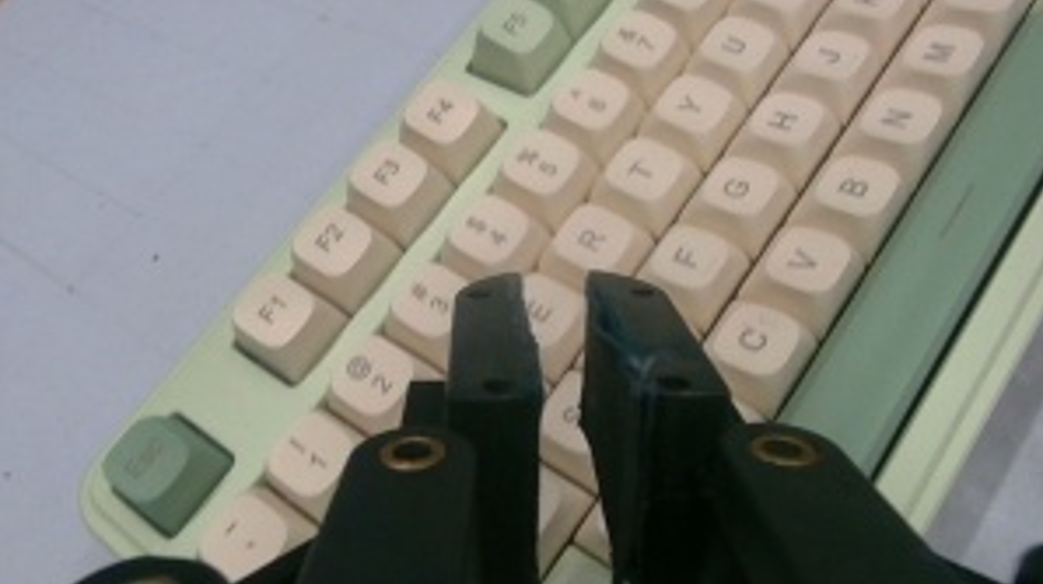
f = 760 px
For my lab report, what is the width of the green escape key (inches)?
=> Probably around 0.8 inches.
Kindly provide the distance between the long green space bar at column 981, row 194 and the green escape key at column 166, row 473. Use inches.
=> The distance is about 6.3 inches.
